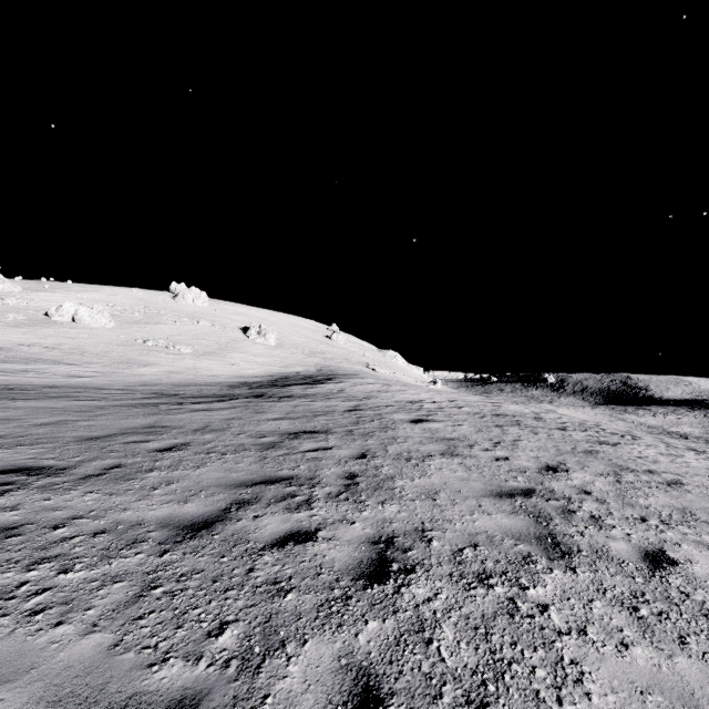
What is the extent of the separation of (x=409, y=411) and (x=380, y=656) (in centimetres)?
1290

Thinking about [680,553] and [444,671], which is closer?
[444,671]

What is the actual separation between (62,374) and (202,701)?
1221 inches

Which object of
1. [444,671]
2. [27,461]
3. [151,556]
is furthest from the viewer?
[27,461]

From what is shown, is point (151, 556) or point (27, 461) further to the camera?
point (27, 461)

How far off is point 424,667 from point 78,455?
7.15 meters

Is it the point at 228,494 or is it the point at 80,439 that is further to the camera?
the point at 80,439

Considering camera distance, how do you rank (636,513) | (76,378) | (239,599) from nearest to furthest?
(239,599)
(636,513)
(76,378)

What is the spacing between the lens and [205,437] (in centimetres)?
881

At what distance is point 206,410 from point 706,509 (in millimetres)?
13711

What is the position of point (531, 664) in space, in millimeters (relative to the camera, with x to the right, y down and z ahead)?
(1194, 2091, 2395)

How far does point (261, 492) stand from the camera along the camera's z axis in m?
5.27

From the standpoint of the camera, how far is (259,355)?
5250cm

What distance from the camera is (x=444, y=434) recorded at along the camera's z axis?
34.6 ft

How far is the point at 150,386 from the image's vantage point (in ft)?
77.4

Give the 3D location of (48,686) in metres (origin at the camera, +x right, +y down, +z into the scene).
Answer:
(-1.78, 1.93, 2.06)

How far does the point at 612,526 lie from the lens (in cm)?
483

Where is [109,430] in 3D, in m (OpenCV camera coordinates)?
(-6.32, 1.95, 9.12)

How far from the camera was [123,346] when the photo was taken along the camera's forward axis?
4025 cm

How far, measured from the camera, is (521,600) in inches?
120

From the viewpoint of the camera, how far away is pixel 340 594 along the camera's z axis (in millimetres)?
3008

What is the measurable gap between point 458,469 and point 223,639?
5397 mm

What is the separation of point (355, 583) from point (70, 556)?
2.73 m
